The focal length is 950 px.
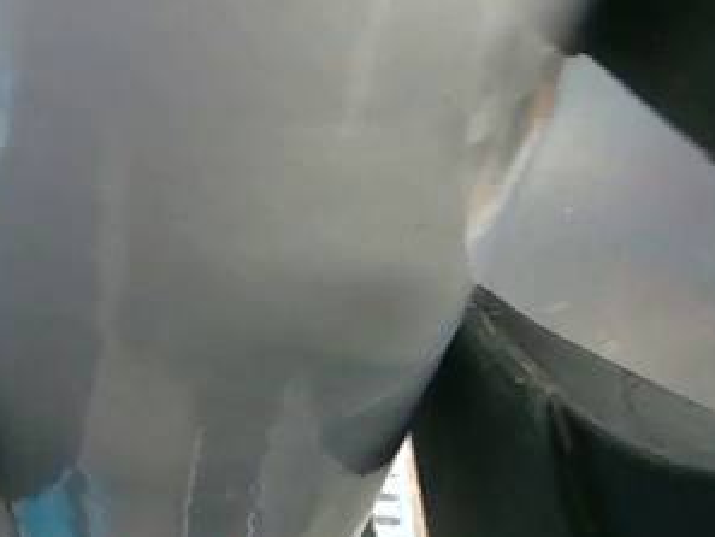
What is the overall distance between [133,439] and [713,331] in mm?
624

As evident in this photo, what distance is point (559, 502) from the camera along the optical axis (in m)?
0.087

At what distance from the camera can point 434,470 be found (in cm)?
12.9

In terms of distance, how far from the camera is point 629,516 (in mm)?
75

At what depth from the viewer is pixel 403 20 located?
5.9 centimetres

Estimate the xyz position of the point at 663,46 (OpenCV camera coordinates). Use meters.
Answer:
(0.020, -0.015, 0.066)

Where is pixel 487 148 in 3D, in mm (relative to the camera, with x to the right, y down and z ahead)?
(10, -9, 74)

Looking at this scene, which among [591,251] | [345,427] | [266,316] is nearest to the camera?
[266,316]

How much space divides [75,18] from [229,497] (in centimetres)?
6.6

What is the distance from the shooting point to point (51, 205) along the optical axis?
0.241ft

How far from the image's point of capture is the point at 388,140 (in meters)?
0.066

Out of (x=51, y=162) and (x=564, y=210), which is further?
(x=564, y=210)

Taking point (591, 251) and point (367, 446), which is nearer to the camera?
point (367, 446)

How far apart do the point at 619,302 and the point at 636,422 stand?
0.557 meters

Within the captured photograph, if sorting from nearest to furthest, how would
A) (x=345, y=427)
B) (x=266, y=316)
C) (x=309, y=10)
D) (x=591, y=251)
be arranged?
(x=309, y=10) → (x=266, y=316) → (x=345, y=427) → (x=591, y=251)

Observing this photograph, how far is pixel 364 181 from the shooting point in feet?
0.227

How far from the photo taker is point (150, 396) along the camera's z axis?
0.092 meters

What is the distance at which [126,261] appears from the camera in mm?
75

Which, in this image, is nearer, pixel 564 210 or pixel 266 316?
pixel 266 316

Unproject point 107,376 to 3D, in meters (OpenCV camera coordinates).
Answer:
(-0.024, 0.010, 0.090)

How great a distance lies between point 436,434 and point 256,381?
4.1cm
